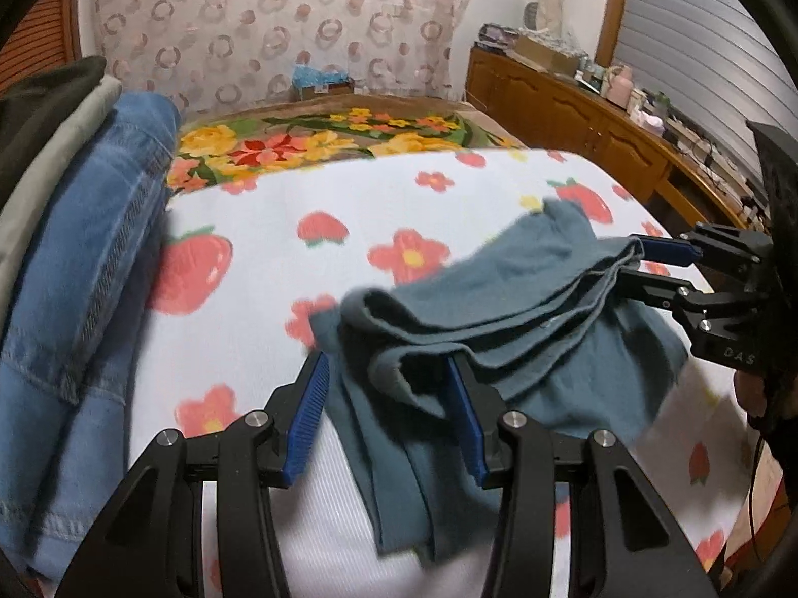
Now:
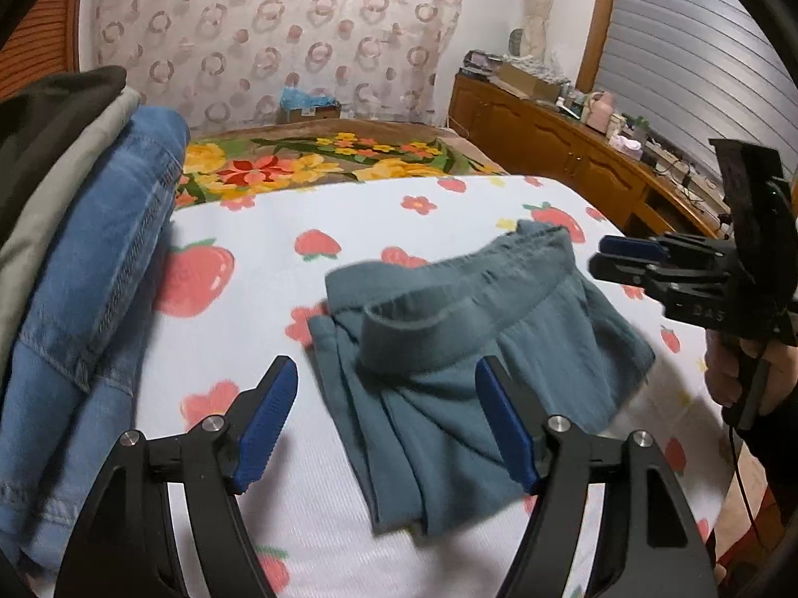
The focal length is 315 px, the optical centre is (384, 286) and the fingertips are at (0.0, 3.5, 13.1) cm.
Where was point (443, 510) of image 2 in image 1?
[451, 532]
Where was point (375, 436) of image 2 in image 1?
[381, 451]
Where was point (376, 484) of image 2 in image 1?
[380, 503]
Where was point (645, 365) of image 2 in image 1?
[678, 366]
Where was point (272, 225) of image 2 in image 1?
[273, 209]
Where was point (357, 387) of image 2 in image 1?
[360, 396]
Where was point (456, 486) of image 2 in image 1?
[466, 506]
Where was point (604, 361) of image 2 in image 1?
[634, 362]
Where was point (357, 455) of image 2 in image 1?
[361, 471]
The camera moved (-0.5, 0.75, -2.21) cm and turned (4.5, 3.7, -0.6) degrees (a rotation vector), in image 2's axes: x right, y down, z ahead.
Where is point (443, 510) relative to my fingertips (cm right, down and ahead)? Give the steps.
In image 1: (451, 532)
Lens distortion: too large to triangulate
Depth by eye ≈ 10.8 cm
Right of the camera ≈ 2.5 cm
Down from the camera ≈ 9.6 cm
From the fingertips = (right, down, depth) − fingertips = (2.5, 9.6, 10.8) − (0.0, 3.5, 13.1) = (2.5, 6.1, -2.3) cm
Between the fingers? no
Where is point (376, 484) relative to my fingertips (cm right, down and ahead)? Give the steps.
In image 1: (380, 503)
Lens distortion: too large to triangulate
Depth by eye ≈ 11.4 cm
Right of the camera ≈ -0.4 cm
Down from the camera ≈ 8.4 cm
From the fingertips = (right, down, depth) − fingertips = (-0.4, 8.4, 11.4) − (0.0, 3.5, 13.1) = (-0.4, 4.9, -1.7) cm
Between the fingers? no
